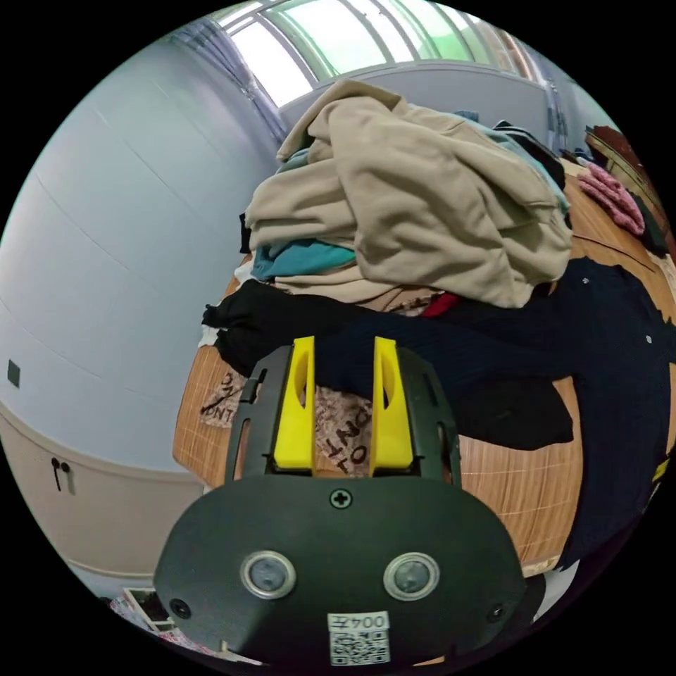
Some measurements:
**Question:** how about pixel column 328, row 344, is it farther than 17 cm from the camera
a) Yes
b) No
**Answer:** a

